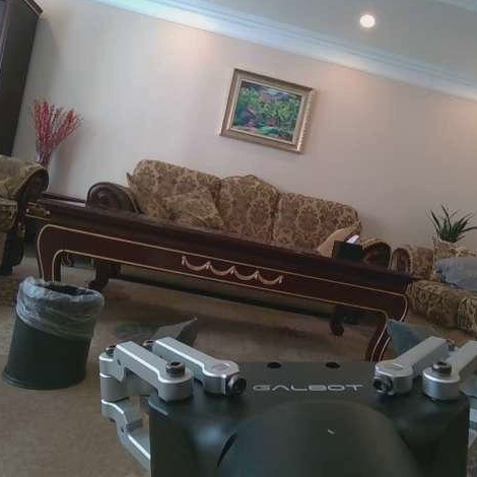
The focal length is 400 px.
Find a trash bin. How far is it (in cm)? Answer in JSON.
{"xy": [57, 314], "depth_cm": 111.9}
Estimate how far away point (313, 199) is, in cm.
363.1
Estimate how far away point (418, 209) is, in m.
4.004
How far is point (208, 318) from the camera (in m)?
2.316
